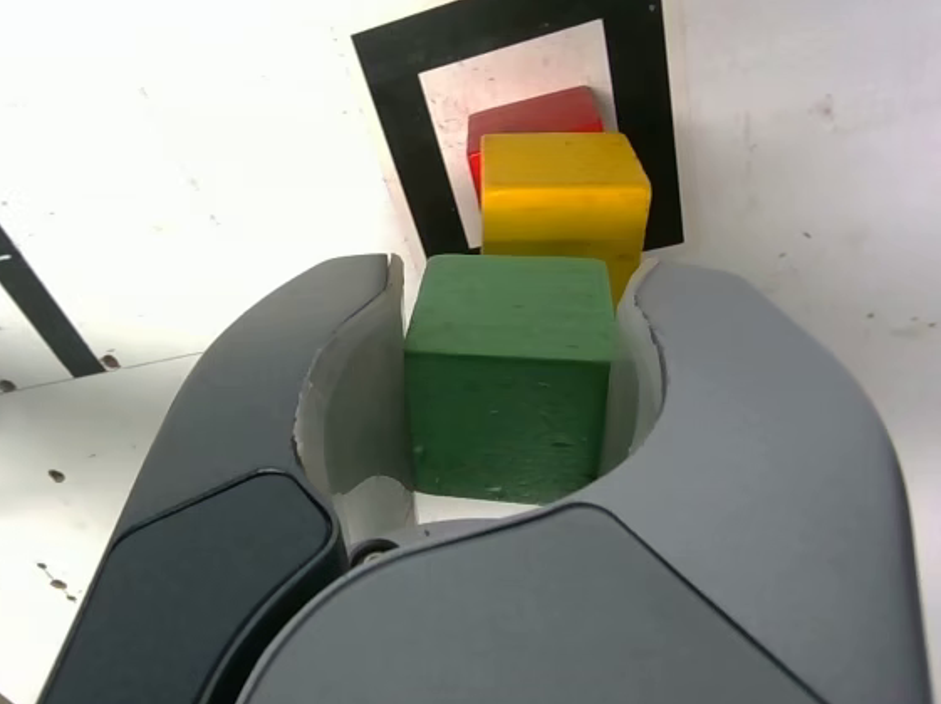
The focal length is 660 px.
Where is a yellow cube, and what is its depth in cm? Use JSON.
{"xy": [562, 191], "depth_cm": 15.8}
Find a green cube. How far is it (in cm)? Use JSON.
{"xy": [510, 342], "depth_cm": 11.8}
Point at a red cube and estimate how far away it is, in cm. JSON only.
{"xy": [566, 111], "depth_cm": 21.5}
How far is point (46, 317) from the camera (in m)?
0.302
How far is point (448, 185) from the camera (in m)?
0.245
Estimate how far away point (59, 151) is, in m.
0.253
